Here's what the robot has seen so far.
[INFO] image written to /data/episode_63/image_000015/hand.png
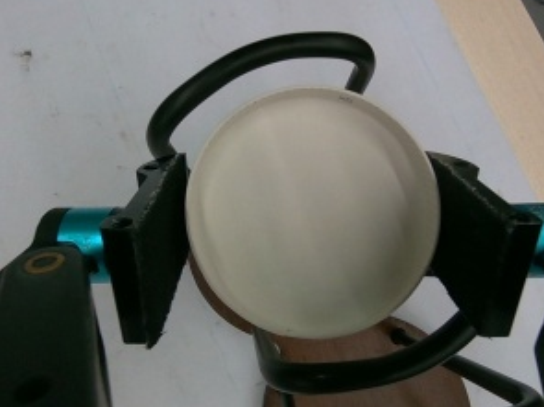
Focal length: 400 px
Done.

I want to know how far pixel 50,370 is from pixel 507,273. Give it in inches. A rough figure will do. 3
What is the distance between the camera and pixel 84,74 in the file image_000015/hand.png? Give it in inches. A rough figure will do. 9
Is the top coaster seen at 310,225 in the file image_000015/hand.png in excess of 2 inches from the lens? yes
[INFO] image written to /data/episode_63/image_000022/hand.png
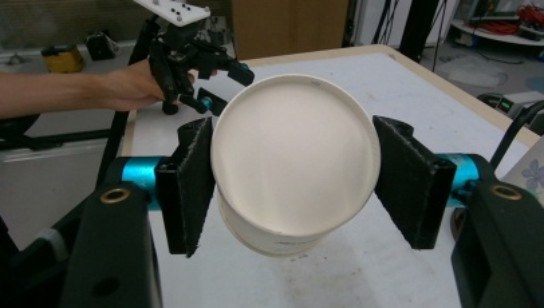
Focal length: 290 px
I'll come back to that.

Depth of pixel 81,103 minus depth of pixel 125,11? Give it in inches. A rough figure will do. -56
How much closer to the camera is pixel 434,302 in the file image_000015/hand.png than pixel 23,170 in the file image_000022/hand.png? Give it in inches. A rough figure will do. 37
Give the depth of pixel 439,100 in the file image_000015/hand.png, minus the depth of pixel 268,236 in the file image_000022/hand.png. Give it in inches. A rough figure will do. 6
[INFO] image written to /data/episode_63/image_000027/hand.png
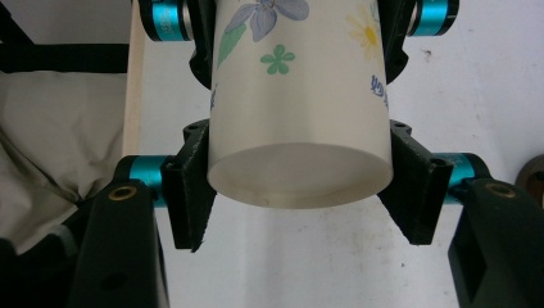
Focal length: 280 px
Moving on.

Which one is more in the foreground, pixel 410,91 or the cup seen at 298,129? cup seen at 298,129
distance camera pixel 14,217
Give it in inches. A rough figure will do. 12
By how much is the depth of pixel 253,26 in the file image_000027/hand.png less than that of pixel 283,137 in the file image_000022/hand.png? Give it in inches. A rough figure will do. 1
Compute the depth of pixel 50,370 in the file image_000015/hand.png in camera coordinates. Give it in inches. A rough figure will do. 2
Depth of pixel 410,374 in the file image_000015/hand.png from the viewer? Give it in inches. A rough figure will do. 3
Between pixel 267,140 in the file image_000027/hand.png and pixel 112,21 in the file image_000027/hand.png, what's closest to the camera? pixel 267,140 in the file image_000027/hand.png
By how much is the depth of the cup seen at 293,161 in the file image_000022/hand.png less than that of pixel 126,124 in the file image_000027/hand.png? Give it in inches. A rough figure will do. 5
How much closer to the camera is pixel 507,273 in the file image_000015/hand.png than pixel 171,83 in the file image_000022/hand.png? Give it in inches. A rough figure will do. 10
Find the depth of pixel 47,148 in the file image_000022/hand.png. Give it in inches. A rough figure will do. 49
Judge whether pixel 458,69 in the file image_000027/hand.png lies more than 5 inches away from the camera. yes
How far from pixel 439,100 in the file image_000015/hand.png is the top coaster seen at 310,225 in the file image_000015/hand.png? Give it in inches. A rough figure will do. 7
